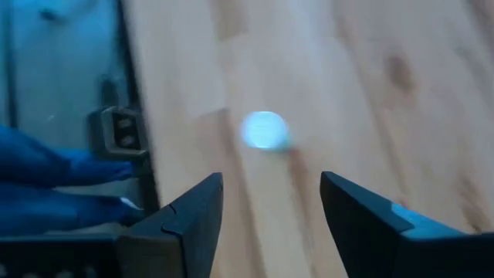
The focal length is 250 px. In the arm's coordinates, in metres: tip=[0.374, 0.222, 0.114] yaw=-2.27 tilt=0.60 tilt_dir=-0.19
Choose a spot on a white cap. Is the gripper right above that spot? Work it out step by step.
White cap: at (265, 127)
Where the gripper would land: (307, 180)
Offset right in the picture ≈ -0.022 m
Offset up in the picture ≈ 0.037 m
Picture right, in the arm's axes = (cos(yaw), sin(yaw)) = (cos(-2.27), sin(-2.27)) = (-0.644, -0.765)
Picture up, in the arm's axes = (-sin(yaw), cos(yaw)) = (0.765, -0.644)
Move = offset right · picture right + offset up · picture up = -0.022 · (-0.644, -0.765) + 0.037 · (0.765, -0.644) = (0.042, -0.007) m
Target = tip + move = (0.374, 0.222) + (0.042, -0.007) = (0.416, 0.215) m
Distance to move = √(0.042² + (-0.007)²) = 0.043 m
Lined up (within 0.02 m)? 0.043 ≥ 0.02, so no
